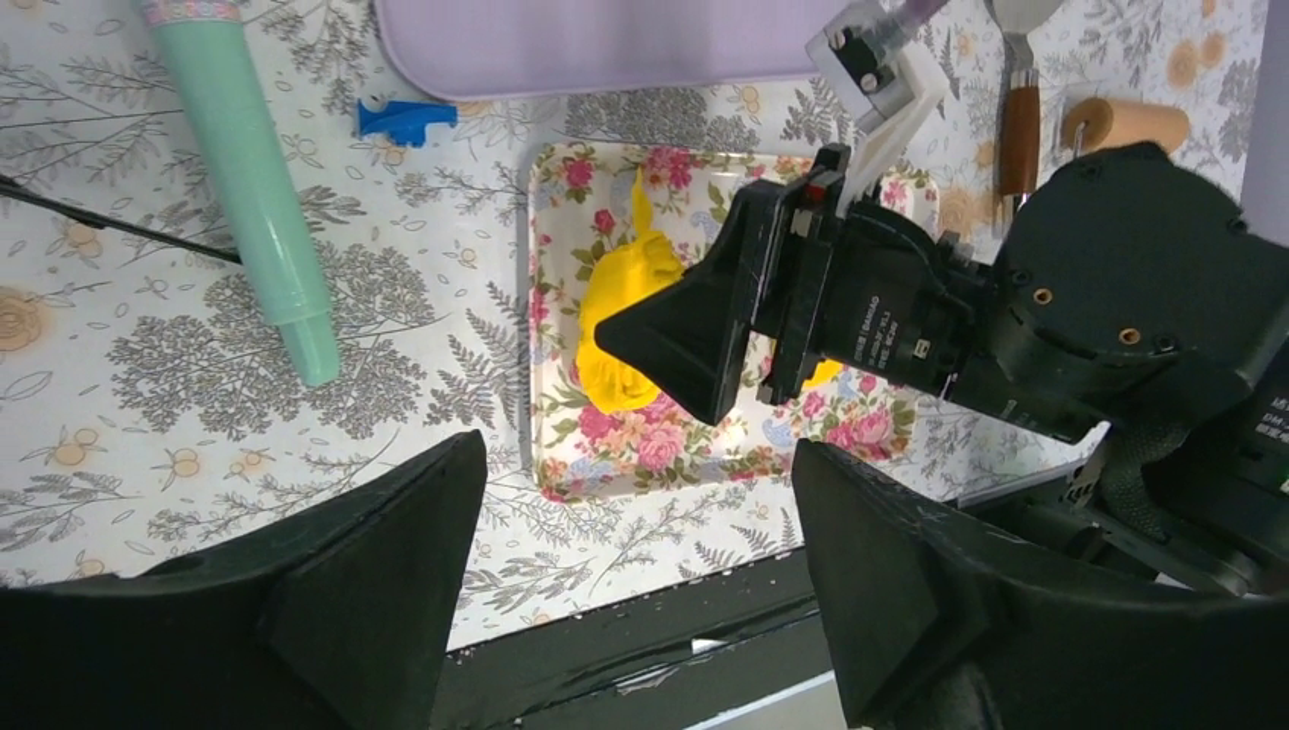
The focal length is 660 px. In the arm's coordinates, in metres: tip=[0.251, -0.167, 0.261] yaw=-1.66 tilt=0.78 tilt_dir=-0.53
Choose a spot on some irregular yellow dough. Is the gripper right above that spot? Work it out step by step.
Irregular yellow dough: pixel (637, 269)
Going straight down, the gripper lands at: (472, 331)
Gap right in the image ~ 0.086 m
Gap up in the image ~ 0.036 m
Image right, in the arm's axes = (cos(yaw), sin(yaw)) = (cos(-1.66), sin(-1.66)) = (-0.089, -0.996)
Image up, in the arm's axes = (-sin(yaw), cos(yaw)) = (0.996, -0.089)
Move = gap right * image right + gap up * image up = 0.086 * (-0.089, -0.996) + 0.036 * (0.996, -0.089) = (0.028, -0.089) m
Target = tip + move = (0.251, -0.167) + (0.028, -0.089) = (0.279, -0.256) m
Length of the move = sqrt(0.028**2 + (-0.089)**2) = 0.093 m
Lined up (within 0.02 m)? 0.093 >= 0.02, so no
